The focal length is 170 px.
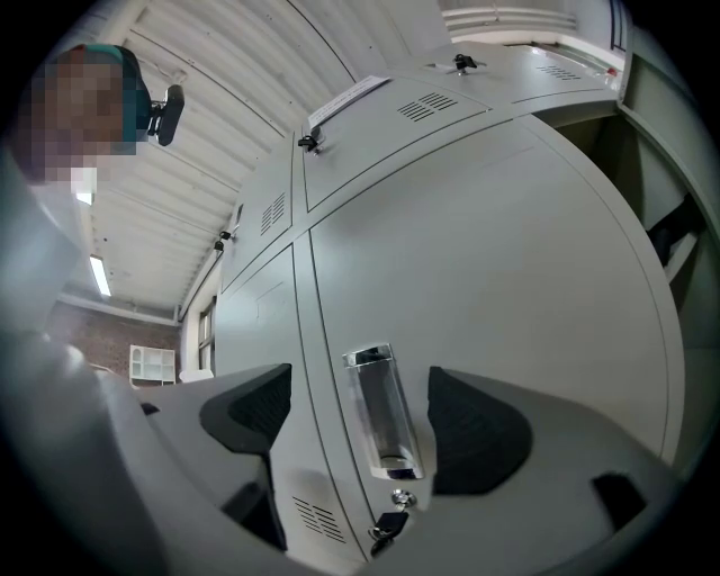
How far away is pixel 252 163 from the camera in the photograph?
1220 mm

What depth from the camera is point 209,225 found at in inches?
63.04

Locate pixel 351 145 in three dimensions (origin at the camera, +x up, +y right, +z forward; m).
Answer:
(0.199, -0.011, 0.205)

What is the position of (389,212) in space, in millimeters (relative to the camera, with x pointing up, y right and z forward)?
(63, 27, 142)

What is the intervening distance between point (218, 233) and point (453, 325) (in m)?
2.571

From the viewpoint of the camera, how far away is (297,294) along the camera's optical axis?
178 millimetres

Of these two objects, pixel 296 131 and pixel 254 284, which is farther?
pixel 296 131

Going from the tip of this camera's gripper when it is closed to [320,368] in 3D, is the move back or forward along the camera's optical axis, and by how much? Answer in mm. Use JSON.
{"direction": "forward", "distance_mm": 33}

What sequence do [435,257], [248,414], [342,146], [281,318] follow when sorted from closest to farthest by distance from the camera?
[248,414]
[435,257]
[281,318]
[342,146]

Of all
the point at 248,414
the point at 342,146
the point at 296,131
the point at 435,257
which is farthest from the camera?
the point at 296,131

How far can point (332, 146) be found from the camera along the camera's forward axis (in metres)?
0.231

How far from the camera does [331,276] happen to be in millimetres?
158

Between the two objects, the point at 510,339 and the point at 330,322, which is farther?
the point at 330,322

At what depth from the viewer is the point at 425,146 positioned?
14.0cm

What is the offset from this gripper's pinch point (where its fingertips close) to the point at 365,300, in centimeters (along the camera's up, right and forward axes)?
(3.9, 1.2, 2.7)

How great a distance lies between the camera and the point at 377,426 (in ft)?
0.303

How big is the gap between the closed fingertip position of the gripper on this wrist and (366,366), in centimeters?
1.3

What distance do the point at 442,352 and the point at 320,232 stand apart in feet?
0.543

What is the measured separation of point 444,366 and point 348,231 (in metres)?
0.140

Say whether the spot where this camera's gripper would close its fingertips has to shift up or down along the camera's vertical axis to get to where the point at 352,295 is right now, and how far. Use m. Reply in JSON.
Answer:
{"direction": "up", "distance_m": 0.043}

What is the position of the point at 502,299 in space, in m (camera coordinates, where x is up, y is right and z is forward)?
(-0.010, 0.087, 0.084)

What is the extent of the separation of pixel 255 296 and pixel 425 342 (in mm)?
232

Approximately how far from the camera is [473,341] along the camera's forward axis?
88 mm

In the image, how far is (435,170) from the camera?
12.8cm

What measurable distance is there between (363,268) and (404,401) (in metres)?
0.104
